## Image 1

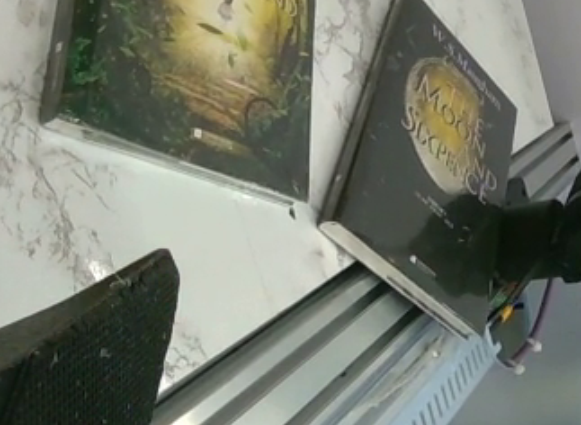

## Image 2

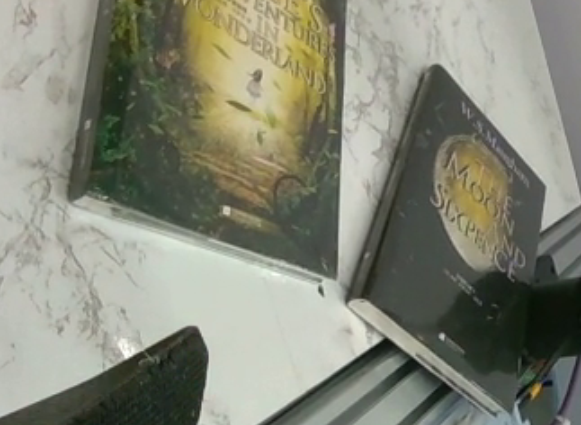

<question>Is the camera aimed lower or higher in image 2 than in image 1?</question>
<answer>higher</answer>
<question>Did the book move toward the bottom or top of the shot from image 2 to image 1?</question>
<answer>top</answer>
